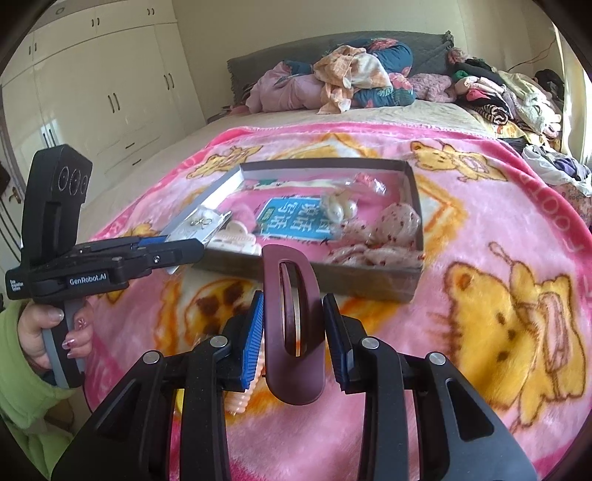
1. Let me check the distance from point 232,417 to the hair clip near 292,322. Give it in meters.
0.106
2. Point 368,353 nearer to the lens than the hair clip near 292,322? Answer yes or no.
Yes
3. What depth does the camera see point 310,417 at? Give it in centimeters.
12.2
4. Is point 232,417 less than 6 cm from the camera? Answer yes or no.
No
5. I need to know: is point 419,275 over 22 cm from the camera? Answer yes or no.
No
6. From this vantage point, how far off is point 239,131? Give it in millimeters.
773
